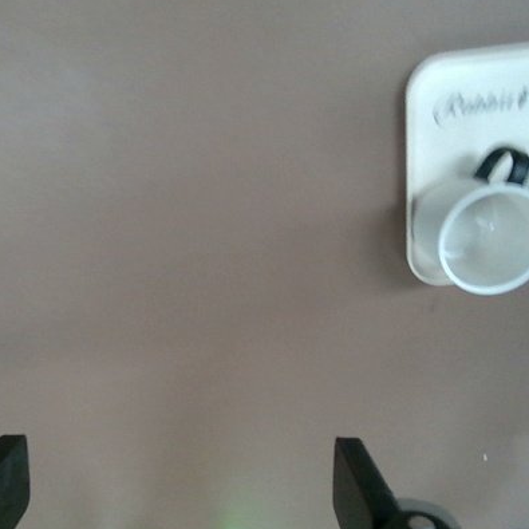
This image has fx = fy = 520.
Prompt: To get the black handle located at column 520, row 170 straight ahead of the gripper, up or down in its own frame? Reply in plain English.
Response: In the end effector's frame, the vertical direction toward the black handle located at column 520, row 170 is up.

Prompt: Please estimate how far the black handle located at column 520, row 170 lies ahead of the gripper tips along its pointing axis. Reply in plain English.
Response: Projected onto the approach axis, the distance from the fingertips to the black handle located at column 520, row 170 comes to 31.6 centimeters.

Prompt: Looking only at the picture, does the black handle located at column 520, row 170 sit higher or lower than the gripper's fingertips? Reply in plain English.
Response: In the picture, the black handle located at column 520, row 170 appears higher than the gripper's fingertips.

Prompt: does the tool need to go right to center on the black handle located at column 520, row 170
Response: Yes

